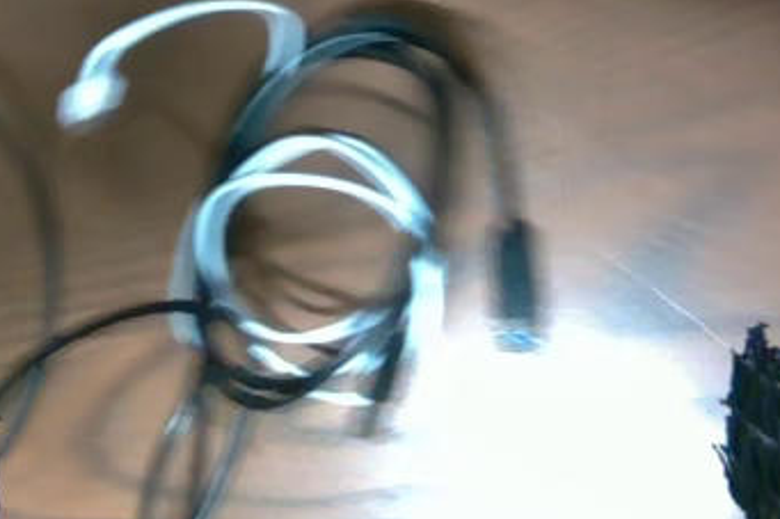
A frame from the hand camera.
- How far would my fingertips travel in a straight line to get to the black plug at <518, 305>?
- 6.6 inches.
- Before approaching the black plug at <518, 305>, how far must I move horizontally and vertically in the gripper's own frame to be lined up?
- Right 2.4 inches; down 2.8 inches.
